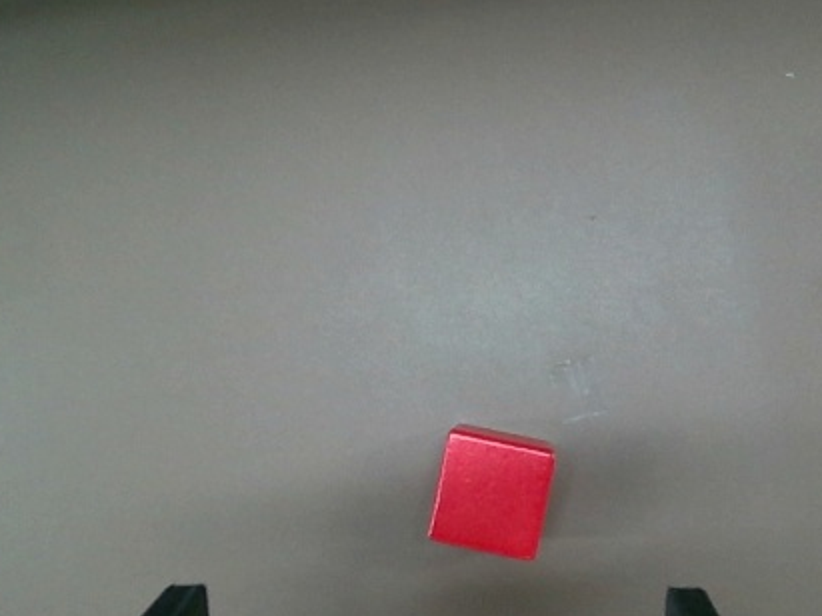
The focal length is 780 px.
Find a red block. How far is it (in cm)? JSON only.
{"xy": [497, 475], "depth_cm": 34.0}
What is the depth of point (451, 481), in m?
0.340
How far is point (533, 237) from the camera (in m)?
0.397
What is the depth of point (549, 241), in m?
0.396
